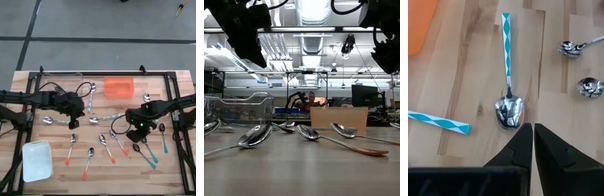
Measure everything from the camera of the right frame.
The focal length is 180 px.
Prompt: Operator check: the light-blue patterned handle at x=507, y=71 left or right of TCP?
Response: Left.

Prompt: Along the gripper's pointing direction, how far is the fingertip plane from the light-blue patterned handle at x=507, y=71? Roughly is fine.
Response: ~170 mm.

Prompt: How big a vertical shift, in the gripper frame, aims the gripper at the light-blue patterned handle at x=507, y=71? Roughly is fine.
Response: Up 4 mm.

